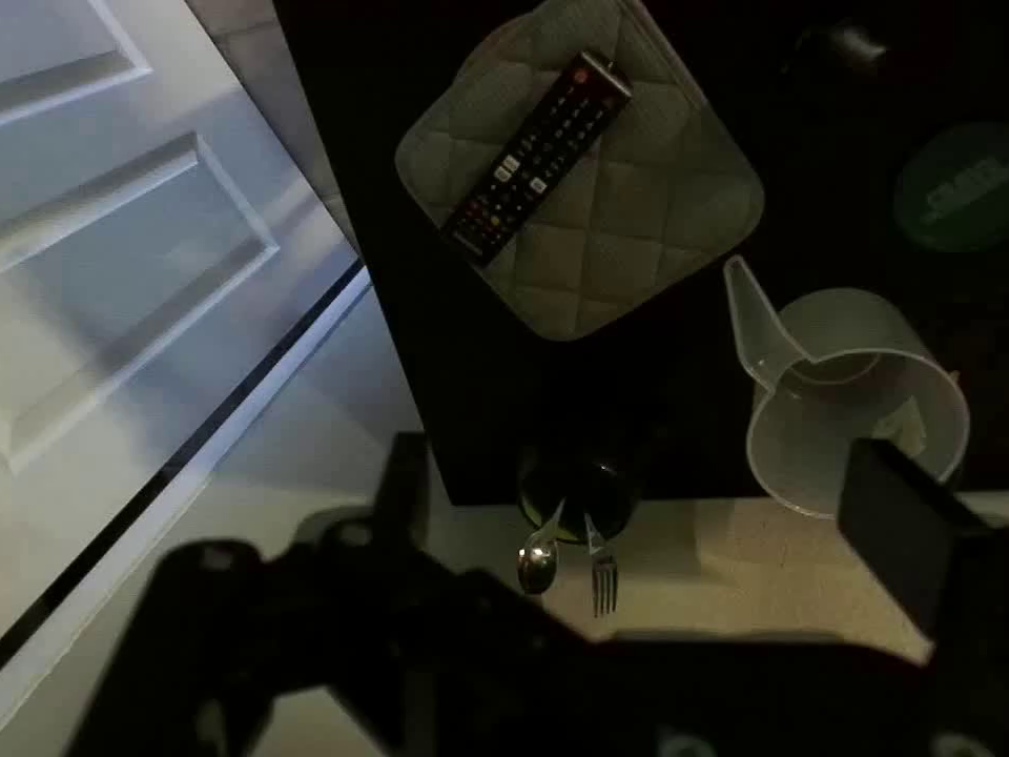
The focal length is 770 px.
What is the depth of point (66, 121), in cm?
102.9
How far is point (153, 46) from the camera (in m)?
1.216
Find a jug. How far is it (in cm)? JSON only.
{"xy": [793, 447], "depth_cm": 55.7}
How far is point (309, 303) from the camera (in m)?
1.327
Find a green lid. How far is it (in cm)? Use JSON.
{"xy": [971, 187], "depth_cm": 49.4}
